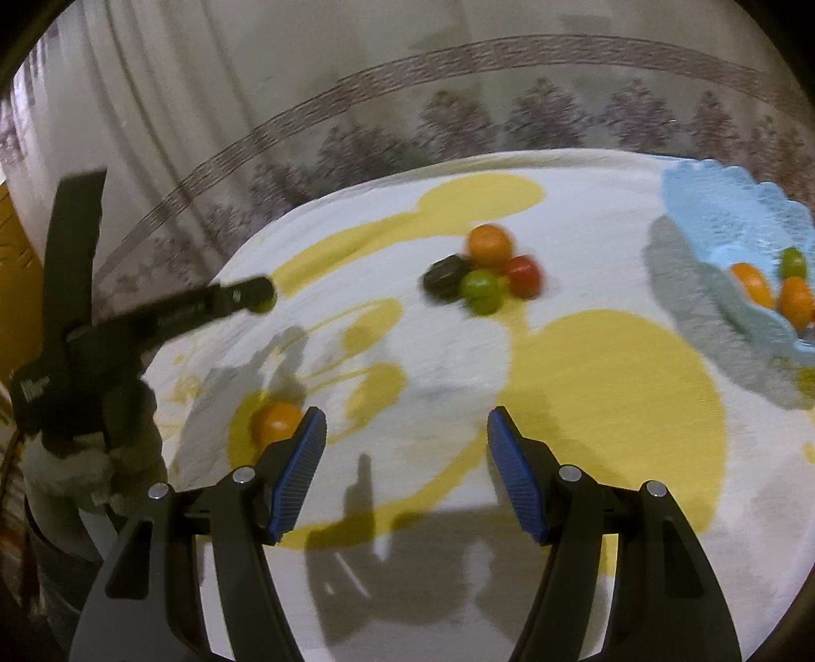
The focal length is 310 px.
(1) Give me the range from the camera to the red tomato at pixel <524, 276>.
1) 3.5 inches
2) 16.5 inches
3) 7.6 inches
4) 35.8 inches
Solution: 3)
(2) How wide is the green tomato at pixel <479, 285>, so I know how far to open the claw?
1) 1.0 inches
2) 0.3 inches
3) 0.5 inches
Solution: 1)
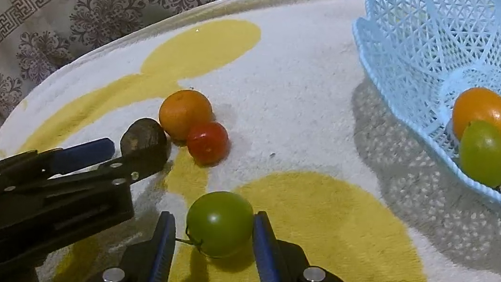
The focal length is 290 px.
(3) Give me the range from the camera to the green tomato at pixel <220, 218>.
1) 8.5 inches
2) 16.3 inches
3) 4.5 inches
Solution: 3)
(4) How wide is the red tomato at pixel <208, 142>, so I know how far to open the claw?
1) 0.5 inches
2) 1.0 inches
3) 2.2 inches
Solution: 2)
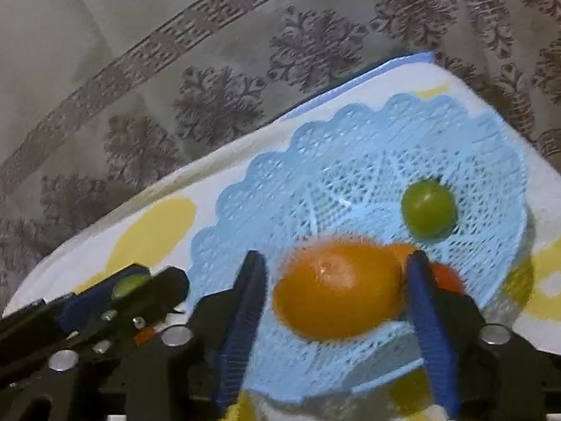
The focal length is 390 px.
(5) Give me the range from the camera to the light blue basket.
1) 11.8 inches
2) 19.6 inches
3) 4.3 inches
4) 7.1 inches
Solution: 1)
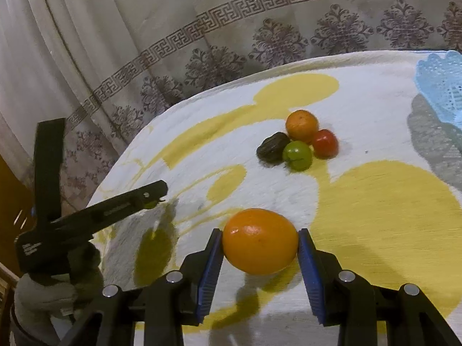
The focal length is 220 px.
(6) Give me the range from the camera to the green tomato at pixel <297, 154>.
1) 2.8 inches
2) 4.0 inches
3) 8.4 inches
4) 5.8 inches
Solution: 3)
